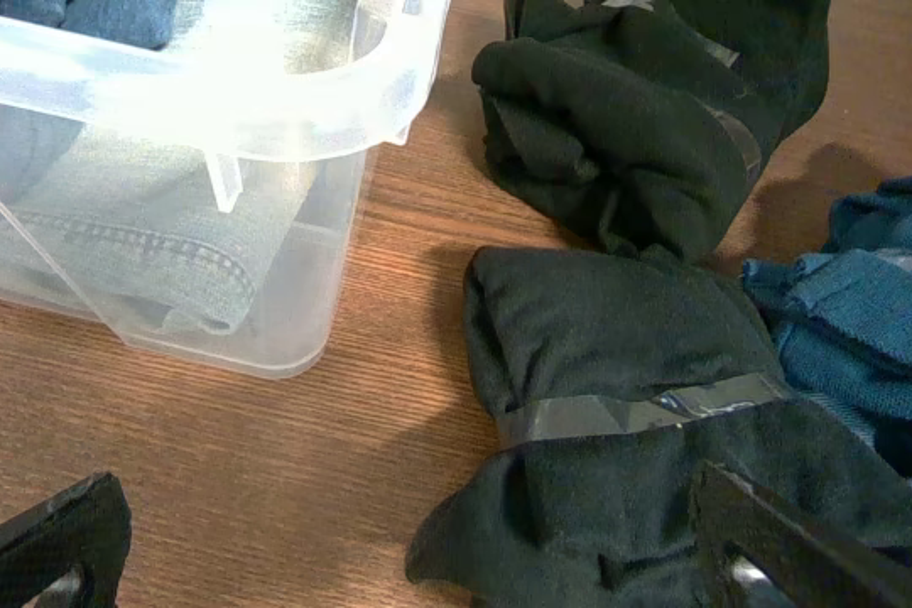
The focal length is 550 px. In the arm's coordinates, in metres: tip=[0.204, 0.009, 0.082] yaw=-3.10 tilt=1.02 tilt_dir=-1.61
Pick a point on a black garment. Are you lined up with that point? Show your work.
Black garment: pixel (637, 129)
Where the gripper would land if it went straight down: (347, 574)
Offset right in the image ~ 0.103 m
Offset up in the image ~ 0.154 m
Image right, in the arm's axes = (cos(yaw), sin(yaw)) = (cos(-3.10), sin(-3.10)) = (-0.999, -0.042)
Image up, in the arm's axes = (-sin(yaw), cos(yaw)) = (0.042, -0.999)
Move = offset right * image right + offset up * image up = 0.103 * (-0.999, -0.042) + 0.154 * (0.042, -0.999) = (-0.096, -0.158) m
Goal = tip + move = (0.204, 0.009) + (-0.096, -0.158) = (0.108, -0.149) m
Length of the move = sqrt((-0.096)**2 + (-0.158)**2) = 0.185 m
Lined up (within 0.02 m)? 0.185 >= 0.02, so no
